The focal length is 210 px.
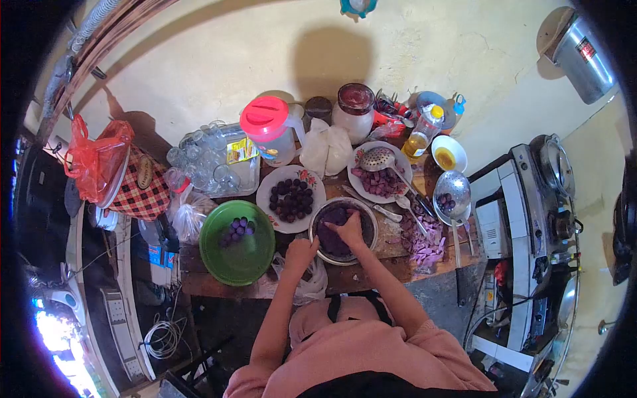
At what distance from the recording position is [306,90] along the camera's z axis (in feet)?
1.837

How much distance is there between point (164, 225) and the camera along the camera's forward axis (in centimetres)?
64.2

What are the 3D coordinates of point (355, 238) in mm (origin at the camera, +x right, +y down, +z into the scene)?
(66, 90, 471)

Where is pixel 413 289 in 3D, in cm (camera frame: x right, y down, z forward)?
(61.2, 63.6, 125.5)

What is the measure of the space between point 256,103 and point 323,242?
0.412 m

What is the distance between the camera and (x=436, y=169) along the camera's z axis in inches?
25.59

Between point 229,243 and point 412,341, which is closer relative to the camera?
point 412,341

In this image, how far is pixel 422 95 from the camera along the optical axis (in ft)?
1.803

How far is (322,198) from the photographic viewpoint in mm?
602

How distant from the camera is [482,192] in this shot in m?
1.247

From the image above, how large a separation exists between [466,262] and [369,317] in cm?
44.1

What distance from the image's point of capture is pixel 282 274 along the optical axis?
1.427 ft

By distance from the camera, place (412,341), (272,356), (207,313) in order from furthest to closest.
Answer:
(207,313)
(272,356)
(412,341)

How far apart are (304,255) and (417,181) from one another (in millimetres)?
448

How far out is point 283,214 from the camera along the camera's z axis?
1.985ft

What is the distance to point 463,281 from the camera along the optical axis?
1256 millimetres

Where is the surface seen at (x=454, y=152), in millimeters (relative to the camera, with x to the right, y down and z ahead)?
(479, -181, 645)

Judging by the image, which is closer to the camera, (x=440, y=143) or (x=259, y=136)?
(x=259, y=136)

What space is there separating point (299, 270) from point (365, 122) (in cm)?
47.5

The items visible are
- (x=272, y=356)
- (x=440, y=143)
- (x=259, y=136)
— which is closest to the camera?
(x=272, y=356)

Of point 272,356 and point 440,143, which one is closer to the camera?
point 272,356

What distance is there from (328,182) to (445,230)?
43.4 centimetres

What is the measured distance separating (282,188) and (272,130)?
20.3 centimetres
